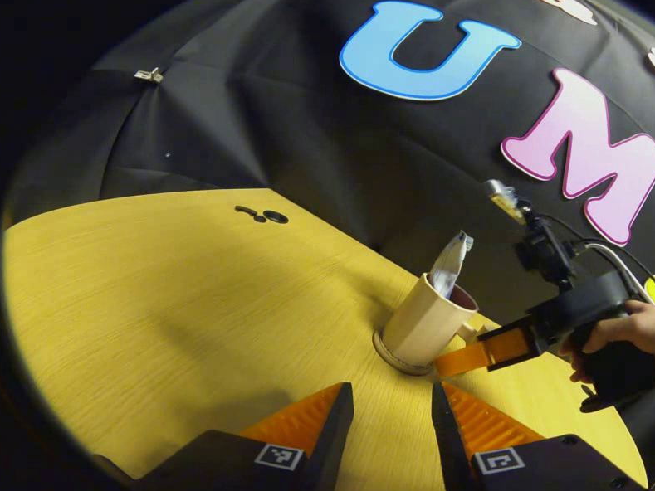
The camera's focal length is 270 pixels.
1. From where the camera is, is point column 284, row 211 the more distant one compared to the cream cup at pixel column 425, row 322?
Yes
2. From where the camera is, is point column 504, row 128 the more distant one compared to the toothpaste at pixel column 447, row 264?
Yes
3. From where the camera is, is point column 251, row 302 the more distant one compared to point column 505, row 155?
No
4. From where the camera is, is point column 227, row 105 the more distant one compared to the dark round coaster at pixel column 389, row 357?
Yes
5. Depth to point column 295, row 361, please. Use a full sentence.
The z-distance from the camera to point column 295, row 361 is 20.9 cm.
6. Estimate the distance from the camera to point column 338, row 362. Use a full sentence.
Point column 338, row 362 has a depth from the camera of 22.6 cm.
